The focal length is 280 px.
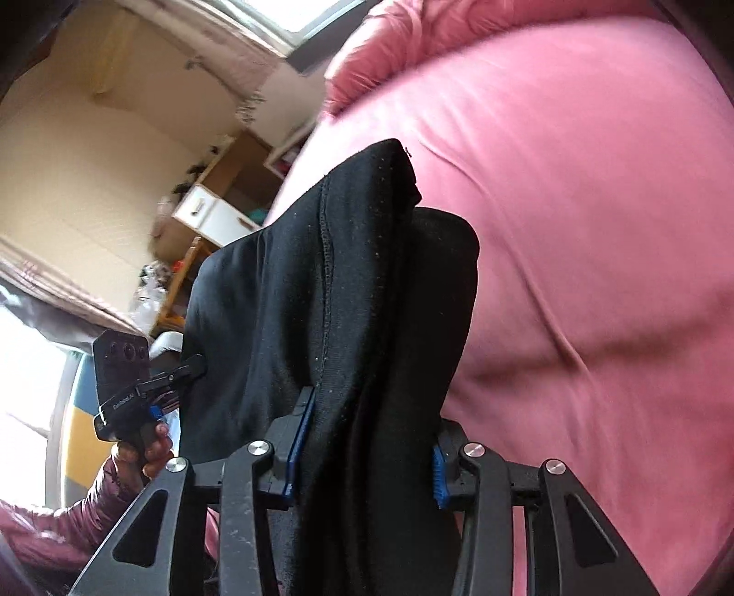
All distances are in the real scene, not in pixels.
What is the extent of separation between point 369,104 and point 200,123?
168.7 cm

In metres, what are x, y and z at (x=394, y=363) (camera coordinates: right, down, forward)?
(0.009, 0.014, 0.089)

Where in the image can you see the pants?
(330, 284)

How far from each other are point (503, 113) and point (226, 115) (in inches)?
78.65

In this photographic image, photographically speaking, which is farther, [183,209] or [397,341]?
[183,209]

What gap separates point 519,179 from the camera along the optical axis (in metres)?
0.21

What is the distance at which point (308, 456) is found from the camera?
0.08 metres

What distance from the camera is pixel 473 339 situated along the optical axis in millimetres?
186

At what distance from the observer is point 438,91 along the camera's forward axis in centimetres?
41.8

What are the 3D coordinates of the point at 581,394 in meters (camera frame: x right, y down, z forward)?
(0.126, 0.044, 0.125)

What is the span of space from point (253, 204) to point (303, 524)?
2.34m

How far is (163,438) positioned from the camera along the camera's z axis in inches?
9.43

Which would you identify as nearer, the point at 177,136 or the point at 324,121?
the point at 324,121

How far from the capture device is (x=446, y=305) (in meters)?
0.10

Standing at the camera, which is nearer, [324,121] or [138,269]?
[324,121]

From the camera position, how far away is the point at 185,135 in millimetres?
1506

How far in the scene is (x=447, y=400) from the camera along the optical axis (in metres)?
0.18

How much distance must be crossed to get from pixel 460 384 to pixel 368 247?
0.13 meters
